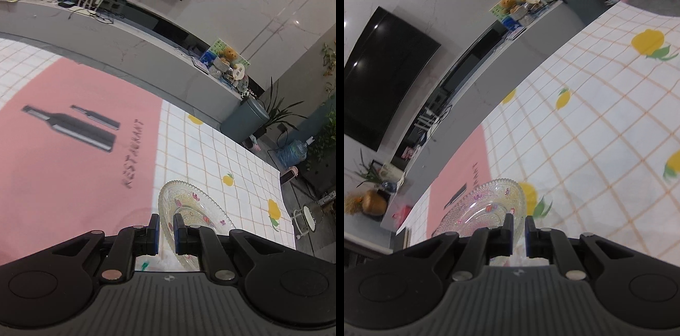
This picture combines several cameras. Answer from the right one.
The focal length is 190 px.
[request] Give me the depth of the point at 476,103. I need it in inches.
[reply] roughly 56.9 in
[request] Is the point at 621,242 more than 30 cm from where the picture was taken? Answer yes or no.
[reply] no
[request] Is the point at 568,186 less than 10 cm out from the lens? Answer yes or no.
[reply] no
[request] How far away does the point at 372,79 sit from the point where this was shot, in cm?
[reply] roughly 118.7 cm
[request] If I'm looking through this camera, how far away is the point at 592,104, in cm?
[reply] roughly 27.2 cm
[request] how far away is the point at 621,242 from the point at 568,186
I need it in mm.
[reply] roughly 101 mm
